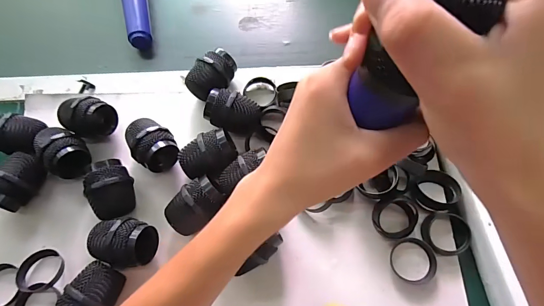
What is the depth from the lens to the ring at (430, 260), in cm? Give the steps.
Edges: (389, 261), (436, 261)
True size across the line of sight ≈ 4.8 cm
Size in pixels = 436 - 389 = 47 px
Focal length ≈ 330 px
Depth = focal length * true size / size in pixels = 330 * 4.8 / 47 = 33.7 cm
